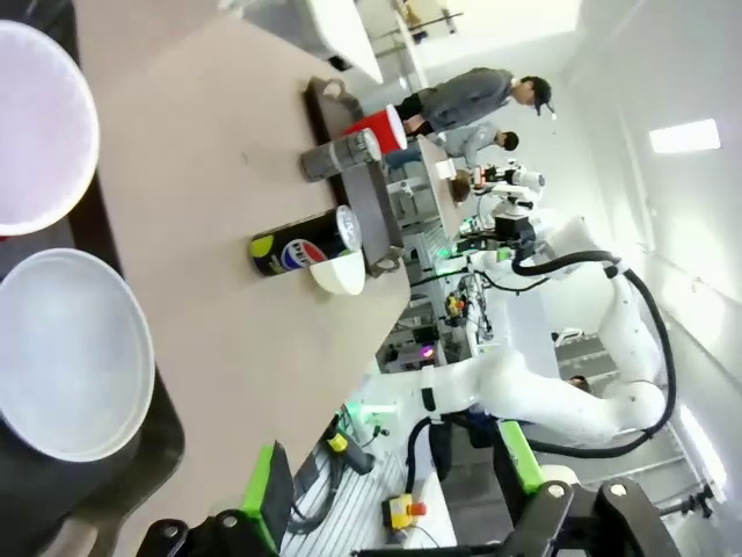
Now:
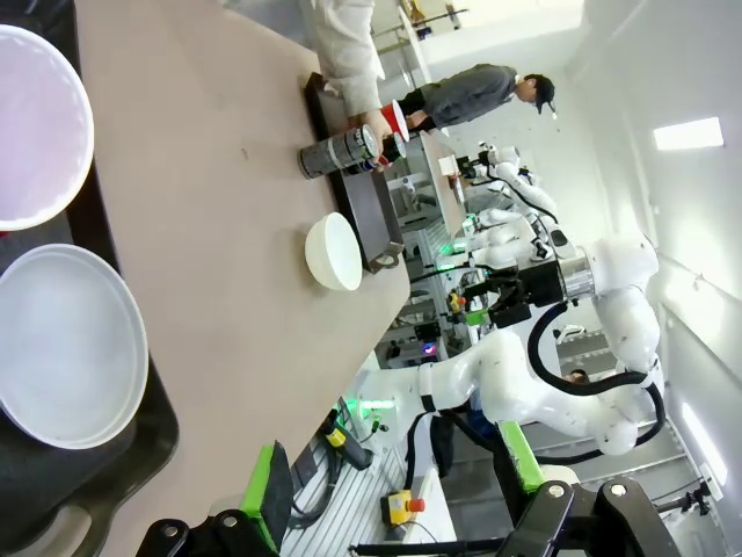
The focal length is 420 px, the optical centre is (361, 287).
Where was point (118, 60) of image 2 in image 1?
[120, 62]
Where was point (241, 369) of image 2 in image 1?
[245, 376]
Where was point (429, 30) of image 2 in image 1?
[425, 34]
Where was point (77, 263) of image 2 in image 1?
[79, 268]
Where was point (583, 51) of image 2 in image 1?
[580, 54]
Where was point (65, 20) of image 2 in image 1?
[65, 21]
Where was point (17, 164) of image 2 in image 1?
[19, 166]
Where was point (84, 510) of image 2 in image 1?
[89, 522]
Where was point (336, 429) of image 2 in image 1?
[338, 434]
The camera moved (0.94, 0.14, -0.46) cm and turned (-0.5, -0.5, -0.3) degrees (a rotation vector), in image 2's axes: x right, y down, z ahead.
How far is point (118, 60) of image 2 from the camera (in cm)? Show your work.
Match in image 1: (120, 62)
Lens distortion: too large to triangulate
Depth by eye ≈ 32.3 cm
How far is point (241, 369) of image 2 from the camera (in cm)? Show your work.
Match in image 1: (245, 376)
Lens distortion: small
With the camera's turn undone = (245, 376) rotated by (0.5, 0.5, 0.3) degrees = (249, 371)
Parallax in x = 249 - 241 = 8 px, too small to triangulate
Depth by eye ≈ 43.8 cm
